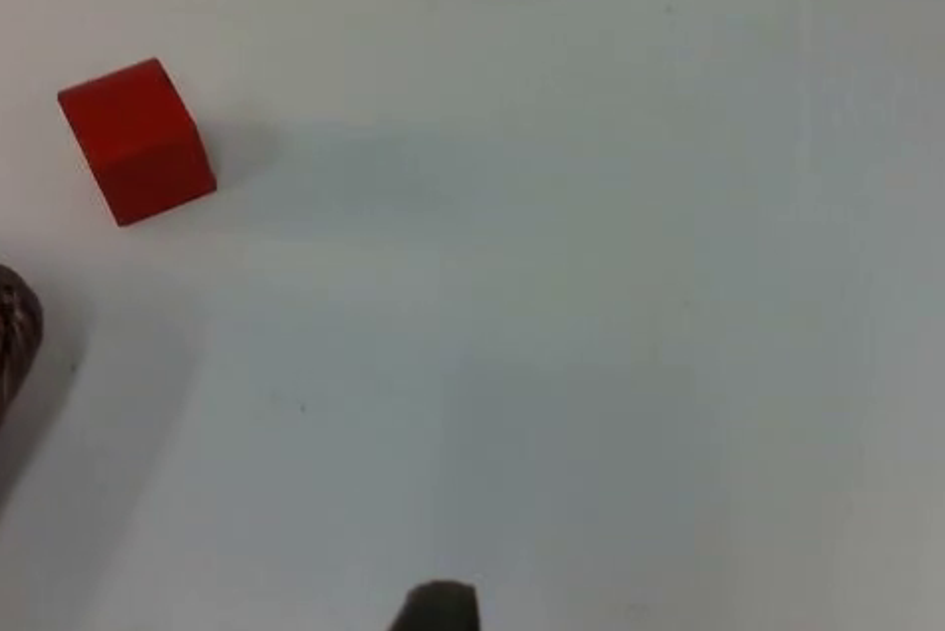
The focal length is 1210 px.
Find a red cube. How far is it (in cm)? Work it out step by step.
Pixel: (134, 130)
Opposite edges: (108, 74), (171, 207)
Span in the image = √((171 − 108)² + (207 − 74)²) = 147 px
Real span ≈ 6.6 cm
Depth = focal length × real span / span in the image = 1210 × 6.6 / 147 = 54.3 cm
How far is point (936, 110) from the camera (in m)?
0.62
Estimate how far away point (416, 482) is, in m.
0.51
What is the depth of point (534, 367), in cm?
53.8
